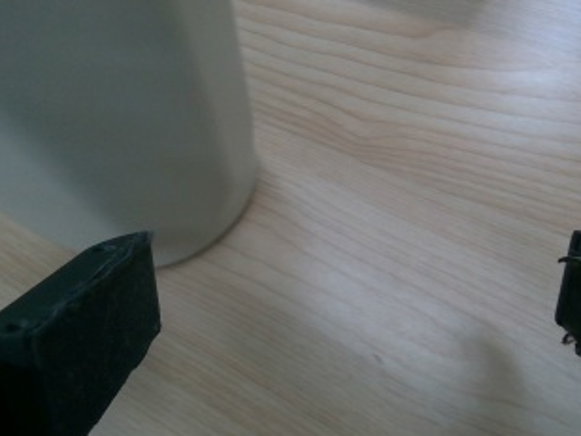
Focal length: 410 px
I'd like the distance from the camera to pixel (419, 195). Roughly 0.139 metres
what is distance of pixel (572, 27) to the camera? Roughly 0.173 metres
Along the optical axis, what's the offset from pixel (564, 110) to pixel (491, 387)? Roughly -0.043 metres
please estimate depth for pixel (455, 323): Roughly 0.117 metres
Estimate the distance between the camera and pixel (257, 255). Roughly 0.136 metres
